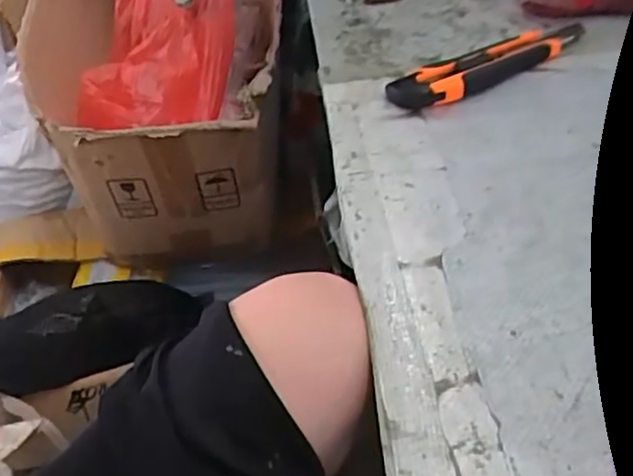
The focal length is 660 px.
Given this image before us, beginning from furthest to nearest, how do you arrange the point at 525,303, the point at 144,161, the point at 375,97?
the point at 144,161, the point at 375,97, the point at 525,303

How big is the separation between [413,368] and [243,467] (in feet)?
0.31

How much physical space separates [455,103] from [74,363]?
58.5cm

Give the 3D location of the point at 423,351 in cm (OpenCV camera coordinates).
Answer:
(5.3, 5.6, 32.4)

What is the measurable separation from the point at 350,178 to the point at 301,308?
0.365ft

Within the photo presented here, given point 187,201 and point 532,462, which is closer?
point 532,462

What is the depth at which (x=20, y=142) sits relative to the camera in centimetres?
83.7

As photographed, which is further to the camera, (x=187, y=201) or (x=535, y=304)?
(x=187, y=201)

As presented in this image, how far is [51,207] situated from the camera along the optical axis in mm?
905

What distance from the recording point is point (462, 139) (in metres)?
0.45

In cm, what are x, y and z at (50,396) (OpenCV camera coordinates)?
(-27.6, 16.5, 68.3)

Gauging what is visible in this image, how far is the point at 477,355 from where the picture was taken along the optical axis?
32.6 cm

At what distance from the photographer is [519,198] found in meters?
0.40

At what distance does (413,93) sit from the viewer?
470mm

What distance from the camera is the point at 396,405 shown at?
1.005 ft

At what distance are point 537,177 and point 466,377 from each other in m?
0.16

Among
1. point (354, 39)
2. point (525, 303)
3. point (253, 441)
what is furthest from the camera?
point (354, 39)

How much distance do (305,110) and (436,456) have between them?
1.871 feet

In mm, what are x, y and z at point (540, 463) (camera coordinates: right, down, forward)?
(98, 99, 289)

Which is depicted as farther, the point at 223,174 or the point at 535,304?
the point at 223,174

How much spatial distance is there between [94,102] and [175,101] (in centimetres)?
8.5

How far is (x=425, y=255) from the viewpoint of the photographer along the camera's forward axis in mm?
369

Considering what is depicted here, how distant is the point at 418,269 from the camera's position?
36.3cm
